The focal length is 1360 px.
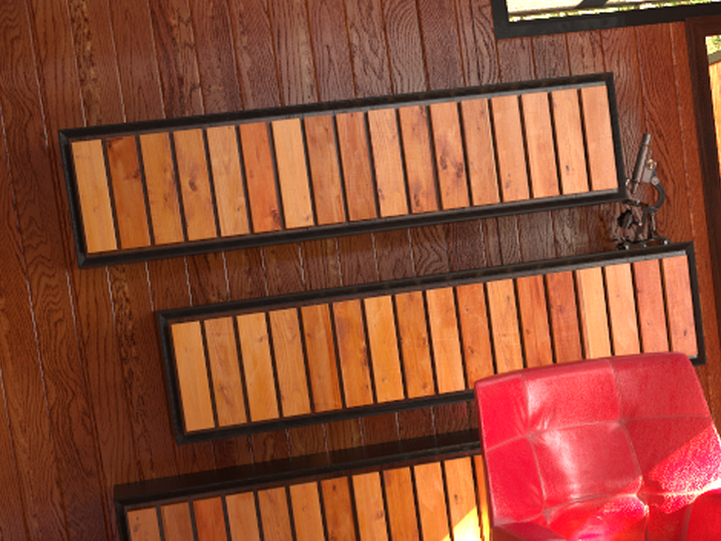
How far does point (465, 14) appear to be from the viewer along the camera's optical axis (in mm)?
4401

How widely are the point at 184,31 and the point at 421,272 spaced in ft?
3.40

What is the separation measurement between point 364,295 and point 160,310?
2.06 feet

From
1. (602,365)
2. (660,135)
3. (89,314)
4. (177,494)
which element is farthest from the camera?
(660,135)

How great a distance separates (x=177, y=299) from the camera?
13.9ft

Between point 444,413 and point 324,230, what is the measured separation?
770 millimetres

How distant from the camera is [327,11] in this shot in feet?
14.2

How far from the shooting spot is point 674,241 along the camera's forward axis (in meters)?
4.51

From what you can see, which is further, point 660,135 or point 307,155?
point 660,135

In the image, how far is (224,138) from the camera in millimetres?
3943

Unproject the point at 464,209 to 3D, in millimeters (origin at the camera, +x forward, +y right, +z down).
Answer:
(4089, 311, -182)

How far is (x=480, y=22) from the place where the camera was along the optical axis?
4409 mm

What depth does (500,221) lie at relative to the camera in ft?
14.5

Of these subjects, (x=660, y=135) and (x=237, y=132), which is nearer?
(x=237, y=132)

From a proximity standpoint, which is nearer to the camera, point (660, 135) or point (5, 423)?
point (5, 423)

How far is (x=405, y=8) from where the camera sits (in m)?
4.37

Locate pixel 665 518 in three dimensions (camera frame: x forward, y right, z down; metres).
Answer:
(3.25, 0.74, 0.60)

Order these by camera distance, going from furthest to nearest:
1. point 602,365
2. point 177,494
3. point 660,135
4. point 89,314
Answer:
point 660,135 → point 89,314 → point 177,494 → point 602,365

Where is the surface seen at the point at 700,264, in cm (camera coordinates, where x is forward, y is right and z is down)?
(453, 114, -2)

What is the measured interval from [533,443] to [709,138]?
5.48ft

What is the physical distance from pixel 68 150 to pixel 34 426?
86cm

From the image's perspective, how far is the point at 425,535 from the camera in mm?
4023

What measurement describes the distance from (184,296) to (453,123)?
0.98m
